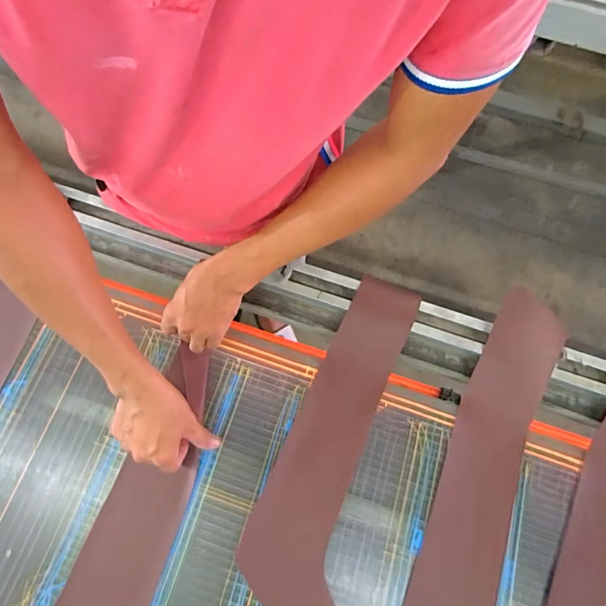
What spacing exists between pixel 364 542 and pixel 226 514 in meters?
0.176

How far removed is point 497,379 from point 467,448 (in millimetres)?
101

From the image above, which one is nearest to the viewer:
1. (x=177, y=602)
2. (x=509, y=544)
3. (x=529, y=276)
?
(x=177, y=602)

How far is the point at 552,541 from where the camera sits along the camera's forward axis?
552 millimetres

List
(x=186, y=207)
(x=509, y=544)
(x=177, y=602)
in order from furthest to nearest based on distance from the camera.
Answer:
(x=509, y=544) → (x=177, y=602) → (x=186, y=207)

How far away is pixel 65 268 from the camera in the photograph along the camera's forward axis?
349mm

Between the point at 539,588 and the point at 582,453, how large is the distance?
0.590 feet

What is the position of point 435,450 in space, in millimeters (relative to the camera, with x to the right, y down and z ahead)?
(174, 199, 571)

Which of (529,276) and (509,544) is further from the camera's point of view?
(529,276)

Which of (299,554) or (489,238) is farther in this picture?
(489,238)

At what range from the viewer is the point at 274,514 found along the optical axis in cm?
51.9

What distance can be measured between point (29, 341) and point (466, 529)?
2.092 feet

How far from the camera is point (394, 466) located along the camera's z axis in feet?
1.832

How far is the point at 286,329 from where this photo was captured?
128.5cm

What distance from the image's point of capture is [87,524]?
0.485 m

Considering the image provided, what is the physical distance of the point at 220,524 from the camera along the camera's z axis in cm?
50.7

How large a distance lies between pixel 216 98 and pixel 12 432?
507mm

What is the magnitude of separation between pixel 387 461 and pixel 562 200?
146.4 cm

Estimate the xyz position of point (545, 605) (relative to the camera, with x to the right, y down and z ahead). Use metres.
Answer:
(0.288, 0.366, 0.523)

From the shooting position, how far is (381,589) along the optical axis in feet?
1.666

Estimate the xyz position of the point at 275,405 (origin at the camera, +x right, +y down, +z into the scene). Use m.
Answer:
(-0.042, 0.142, 0.563)

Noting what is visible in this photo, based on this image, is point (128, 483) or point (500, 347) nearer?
point (128, 483)

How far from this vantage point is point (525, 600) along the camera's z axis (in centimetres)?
52.9
